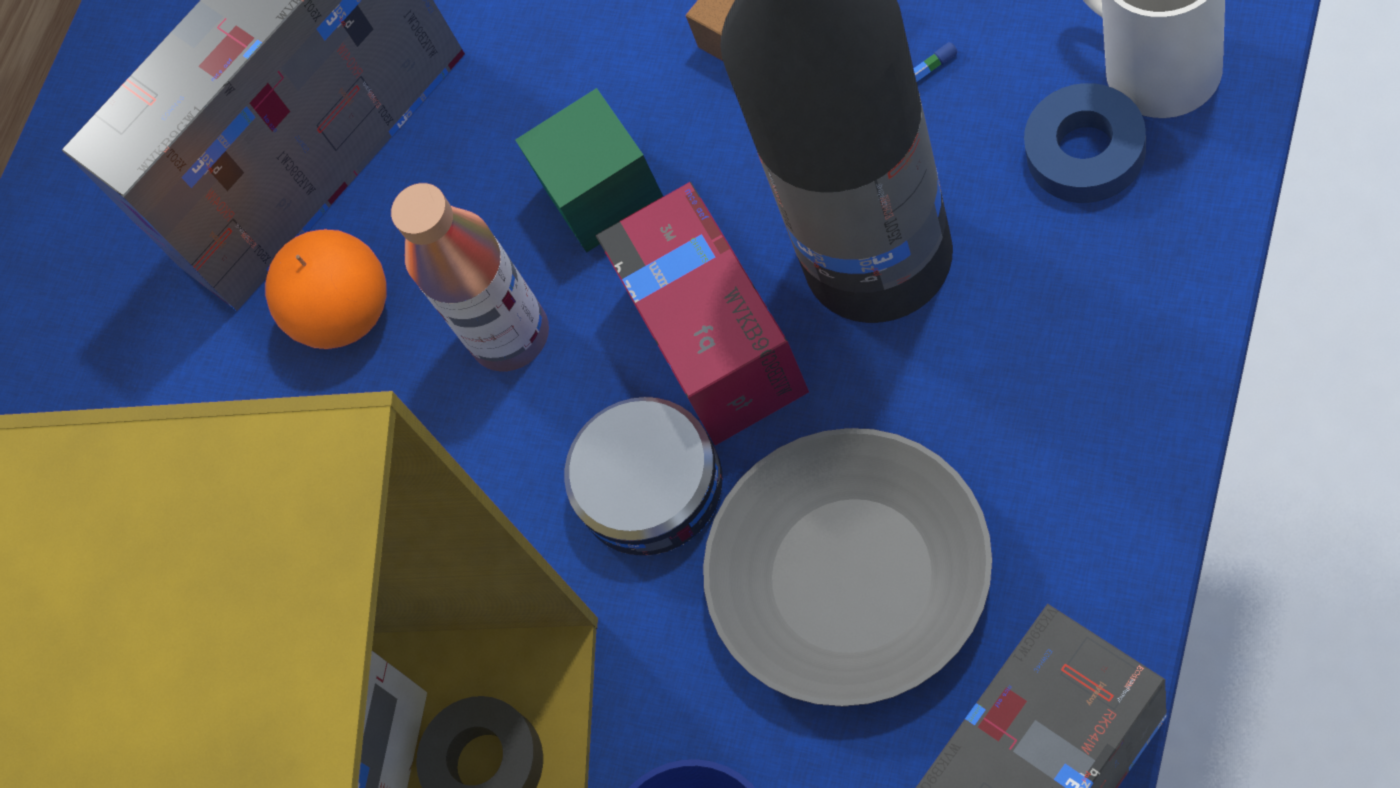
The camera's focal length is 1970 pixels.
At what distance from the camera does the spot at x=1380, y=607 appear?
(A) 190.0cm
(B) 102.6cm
(A)
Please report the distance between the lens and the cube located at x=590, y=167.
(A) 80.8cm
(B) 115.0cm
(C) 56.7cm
(B)
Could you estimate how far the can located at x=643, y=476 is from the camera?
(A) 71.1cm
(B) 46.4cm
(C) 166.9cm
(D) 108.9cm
(D)
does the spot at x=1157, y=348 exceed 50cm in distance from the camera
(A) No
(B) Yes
(B)
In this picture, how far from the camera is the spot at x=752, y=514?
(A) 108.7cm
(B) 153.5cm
(A)
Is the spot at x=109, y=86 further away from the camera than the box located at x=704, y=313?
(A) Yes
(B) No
(A)
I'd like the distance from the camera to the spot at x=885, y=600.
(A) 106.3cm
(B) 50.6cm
(A)
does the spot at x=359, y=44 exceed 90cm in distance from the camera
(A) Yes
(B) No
(A)
